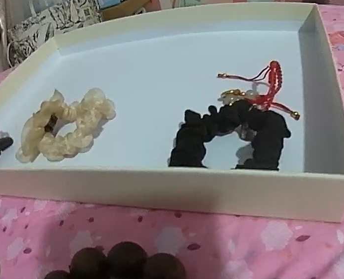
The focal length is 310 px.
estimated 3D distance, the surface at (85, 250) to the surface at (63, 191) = 52 mm.
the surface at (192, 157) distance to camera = 168 mm.
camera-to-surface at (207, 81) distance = 246 mm.
